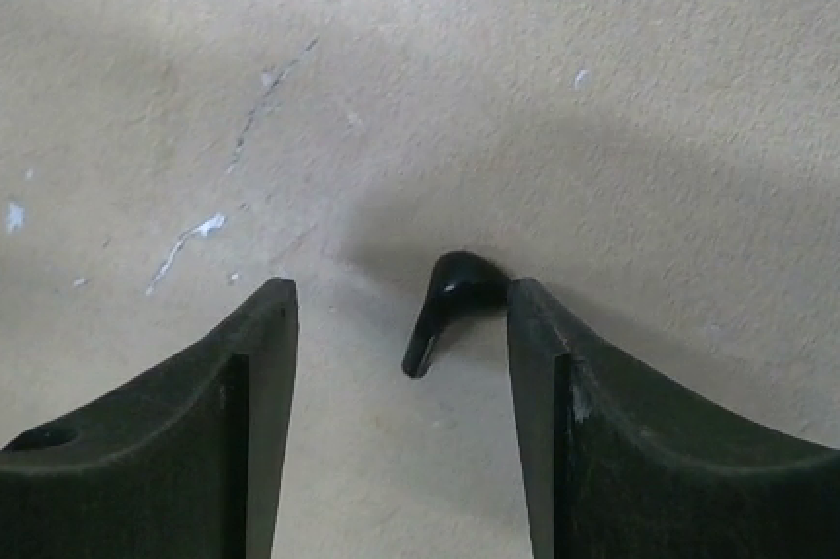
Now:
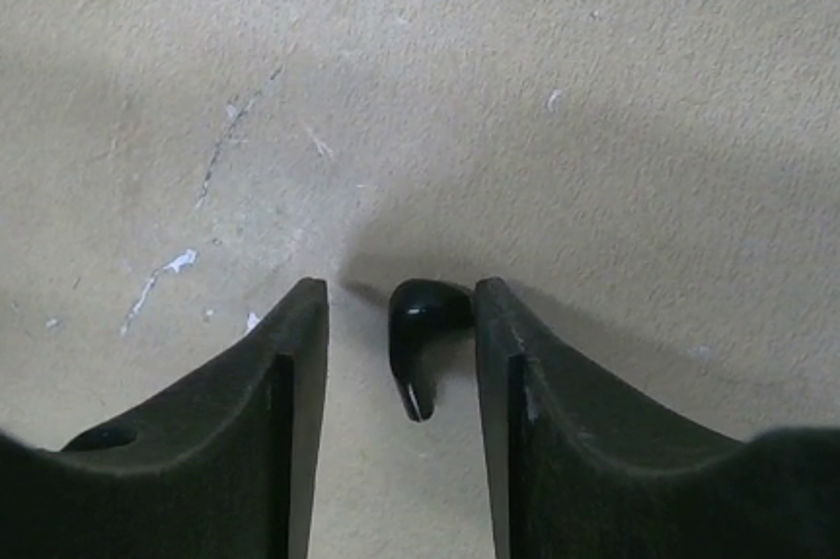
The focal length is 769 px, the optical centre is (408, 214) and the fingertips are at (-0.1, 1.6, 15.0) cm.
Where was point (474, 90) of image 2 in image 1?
[504, 66]
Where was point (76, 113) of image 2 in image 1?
[116, 77]
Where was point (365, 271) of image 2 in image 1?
[388, 240]
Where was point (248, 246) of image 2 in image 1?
[276, 212]
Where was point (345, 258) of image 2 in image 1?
[370, 226]
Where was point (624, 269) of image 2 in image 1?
[641, 247]
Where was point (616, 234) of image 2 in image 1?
[635, 212]
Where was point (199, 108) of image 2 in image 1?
[235, 75]
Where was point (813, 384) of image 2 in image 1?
[821, 366]
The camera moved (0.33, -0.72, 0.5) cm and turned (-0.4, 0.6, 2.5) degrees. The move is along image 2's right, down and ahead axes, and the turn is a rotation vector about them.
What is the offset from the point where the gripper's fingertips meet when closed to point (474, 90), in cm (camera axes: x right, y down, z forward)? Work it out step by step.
Same point in image 1: (504, 66)
Lens distortion: small
Corrected for the turn = (504, 66) rotated by (0.4, -0.6, -2.5) degrees = (489, 57)
Shift in y = 57 - 90 = -33 px
Pixels from centre = 57 - 214 = -157 px
Depth = (focal length * move down - pixels from centre * move ahead) / shift = (769 * (-0.72) - (-157) * 0.5) / (-33) = (-553.68 - (-78.5)) / (-33) = -475.18 / (-33) = 14.4 cm
Right of the camera = (x - centre x) * depth / focal length = (474 - 408) * 14.4 / 769 = 1.2 cm
Down from the camera = (y - centre y) * depth / focal length = (90 - 214) * 14.4 / 769 = -2.3 cm
From the fingertips = (right, down, depth) - fingertips = (1.2, -2.3, 14.4) - (-0.1, 1.6, 15.0) = (1.3, -3.9, -0.6) cm
Would closing now pinch that exact spot? no
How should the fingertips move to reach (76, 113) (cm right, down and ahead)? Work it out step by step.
Same point in image 1: (116, 77)
Lens distortion: small
Corrected for the turn = (116, 77) rotated by (0.4, -0.6, -2.5) degrees = (101, 84)
Shift in y = 84 - 113 = -29 px
Pixels from centre = 84 - 214 = -130 px
Depth = (focal length * move down - pixels from centre * move ahead) / shift = (769 * (-0.72) - (-130) * 0.5) / (-29) = (-553.68 - (-65)) / (-29) = -488.68 / (-29) = 16.9 cm
Right of the camera = (x - centre x) * depth / focal length = (76 - 408) * 16.9 / 769 = -7.3 cm
Down from the camera = (y - centre y) * depth / focal length = (113 - 214) * 16.9 / 769 = -2.2 cm
From the fingertips = (right, down, depth) - fingertips = (-7.3, -2.2, 16.9) - (-0.1, 1.6, 15.0) = (-7.2, -3.8, 1.9) cm
Would closing now pinch that exact spot? no
